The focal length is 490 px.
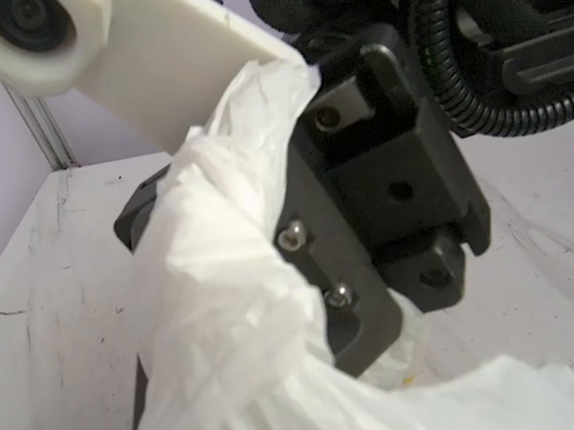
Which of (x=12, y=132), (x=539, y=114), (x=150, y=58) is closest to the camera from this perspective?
(x=150, y=58)

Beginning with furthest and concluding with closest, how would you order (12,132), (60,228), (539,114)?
(12,132), (60,228), (539,114)

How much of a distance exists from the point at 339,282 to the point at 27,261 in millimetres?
572

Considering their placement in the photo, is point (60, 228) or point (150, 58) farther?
point (60, 228)

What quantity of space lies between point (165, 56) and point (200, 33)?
11 millimetres

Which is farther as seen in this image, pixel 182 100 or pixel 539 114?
pixel 539 114

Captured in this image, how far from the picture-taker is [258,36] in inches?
5.27

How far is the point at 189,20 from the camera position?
124 mm

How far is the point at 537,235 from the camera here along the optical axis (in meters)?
0.467

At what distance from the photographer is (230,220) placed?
0.297 ft

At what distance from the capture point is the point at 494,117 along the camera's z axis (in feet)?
0.593

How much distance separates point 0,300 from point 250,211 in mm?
565

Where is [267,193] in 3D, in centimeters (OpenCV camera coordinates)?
(-0.5, -0.4, 10.1)

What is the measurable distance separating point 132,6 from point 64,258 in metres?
0.524

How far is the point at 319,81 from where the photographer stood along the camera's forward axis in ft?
0.441

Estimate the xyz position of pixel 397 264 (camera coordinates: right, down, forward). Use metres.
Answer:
(0.028, 0.013, 0.139)

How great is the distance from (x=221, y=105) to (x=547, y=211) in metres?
0.439

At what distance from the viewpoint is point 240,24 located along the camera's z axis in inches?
5.16

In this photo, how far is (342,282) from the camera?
0.427 feet

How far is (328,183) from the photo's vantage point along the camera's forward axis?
0.137 meters

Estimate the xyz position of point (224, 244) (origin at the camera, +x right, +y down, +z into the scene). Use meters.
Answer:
(-0.012, 0.005, 0.086)
